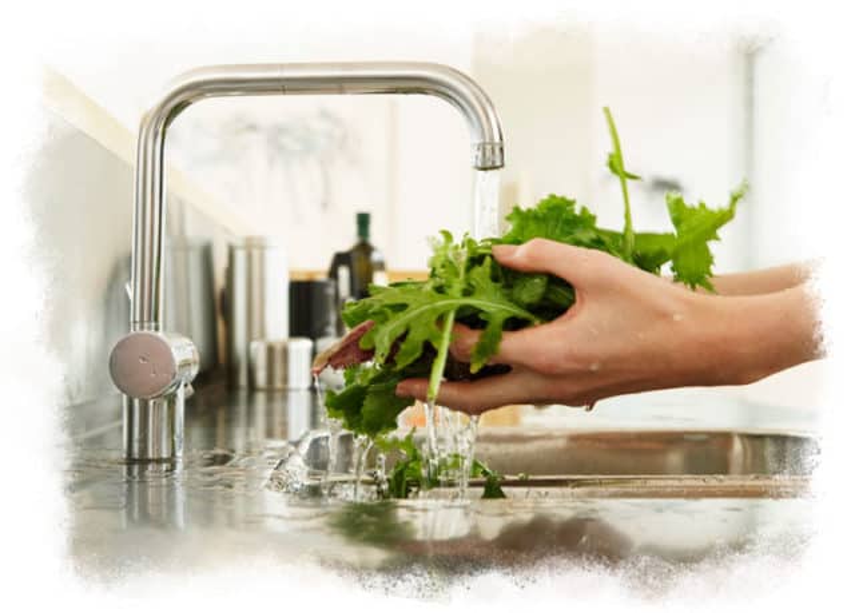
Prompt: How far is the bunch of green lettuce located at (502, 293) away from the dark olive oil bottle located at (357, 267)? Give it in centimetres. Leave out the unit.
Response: 112.6

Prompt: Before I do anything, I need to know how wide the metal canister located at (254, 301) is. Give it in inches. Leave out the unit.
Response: 3.3

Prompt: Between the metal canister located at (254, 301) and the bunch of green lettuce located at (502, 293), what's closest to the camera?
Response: bunch of green lettuce

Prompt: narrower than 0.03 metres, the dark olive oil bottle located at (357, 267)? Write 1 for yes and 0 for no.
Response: 0

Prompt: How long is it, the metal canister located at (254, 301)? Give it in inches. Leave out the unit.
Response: 7.8

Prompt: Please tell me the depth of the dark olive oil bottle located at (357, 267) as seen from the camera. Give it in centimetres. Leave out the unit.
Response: 217.5

